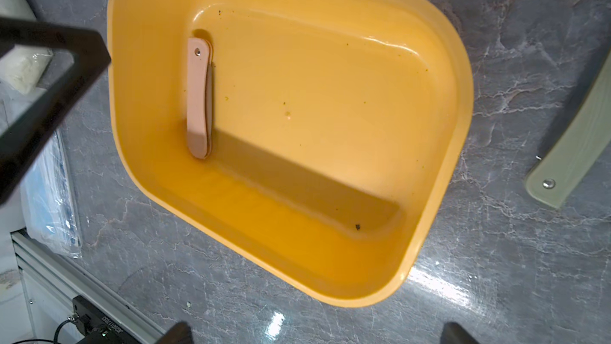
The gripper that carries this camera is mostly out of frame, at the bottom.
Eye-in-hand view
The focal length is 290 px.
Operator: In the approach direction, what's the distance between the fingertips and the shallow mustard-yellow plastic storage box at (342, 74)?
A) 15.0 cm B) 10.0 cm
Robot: A
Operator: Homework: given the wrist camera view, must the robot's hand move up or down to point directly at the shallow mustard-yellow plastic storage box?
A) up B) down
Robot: A
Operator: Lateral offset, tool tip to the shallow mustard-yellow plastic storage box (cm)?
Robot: Right 1.9 cm.
